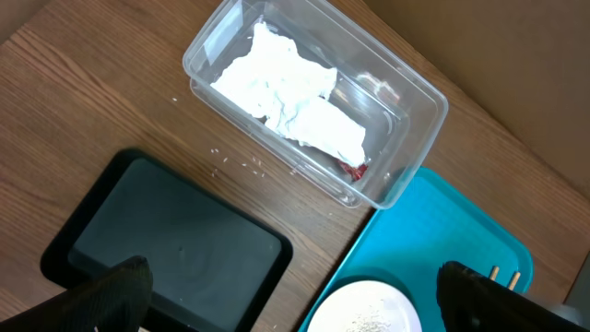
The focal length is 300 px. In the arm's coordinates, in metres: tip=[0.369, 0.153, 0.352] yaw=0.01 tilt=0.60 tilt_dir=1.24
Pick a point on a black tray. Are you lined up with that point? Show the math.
Black tray: at (146, 215)
Going straight down, the gripper lands at: (242, 213)
Error right in the picture ≈ -0.132 m
Error up in the picture ≈ -0.003 m
Picture right, in the arm's axes = (cos(yaw), sin(yaw)) = (cos(0.01), sin(0.01)) = (1.000, 0.010)
Picture up, in the arm's axes = (-sin(yaw), cos(yaw)) = (-0.010, 1.000)
Move = error right * picture right + error up * picture up = -0.132 * (1.000, 0.010) + (-0.003) * (-0.010, 1.000) = (-0.132, -0.004) m
Target = tip + move = (0.369, 0.153) + (-0.132, -0.004) = (0.237, 0.149) m
Distance to move = sqrt((-0.132)^2 + (-0.004)^2) = 0.132 m
Lined up (within 0.02 m)? 0.132 >= 0.02, so no
